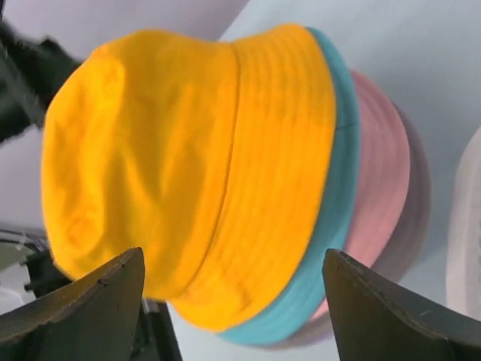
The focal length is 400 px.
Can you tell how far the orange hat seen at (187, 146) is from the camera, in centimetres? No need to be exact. The depth is 22 centimetres.
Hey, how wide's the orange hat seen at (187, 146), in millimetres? Roughly 155 millimetres.
